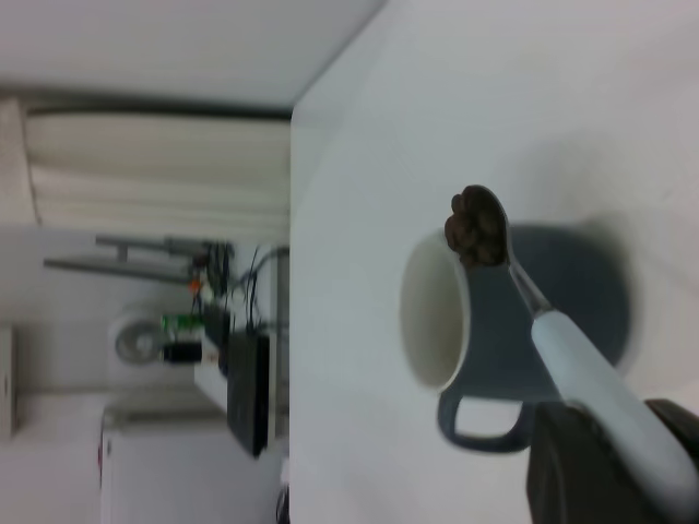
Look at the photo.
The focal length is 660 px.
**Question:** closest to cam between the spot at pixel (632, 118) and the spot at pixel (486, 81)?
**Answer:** The spot at pixel (632, 118).

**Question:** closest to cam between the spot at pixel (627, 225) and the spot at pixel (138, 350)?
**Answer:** The spot at pixel (627, 225).

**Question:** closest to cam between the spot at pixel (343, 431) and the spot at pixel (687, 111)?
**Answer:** The spot at pixel (687, 111).

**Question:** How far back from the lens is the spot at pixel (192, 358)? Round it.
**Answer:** 2.27 metres.

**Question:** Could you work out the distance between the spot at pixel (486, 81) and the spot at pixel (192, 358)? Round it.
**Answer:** 1.98 metres.

